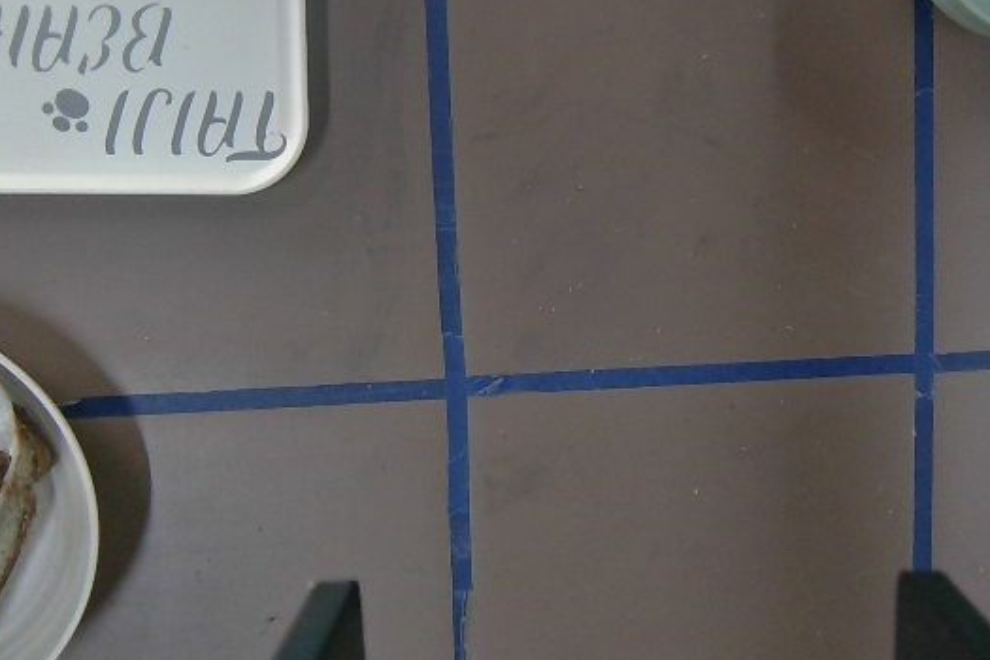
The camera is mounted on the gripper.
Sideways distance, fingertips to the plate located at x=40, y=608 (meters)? Probably 0.258 m to the left.
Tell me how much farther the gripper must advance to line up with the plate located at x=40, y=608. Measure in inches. 9.4 in in the pointing direction.
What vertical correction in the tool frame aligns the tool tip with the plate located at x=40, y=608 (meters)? It's 0.125 m down.
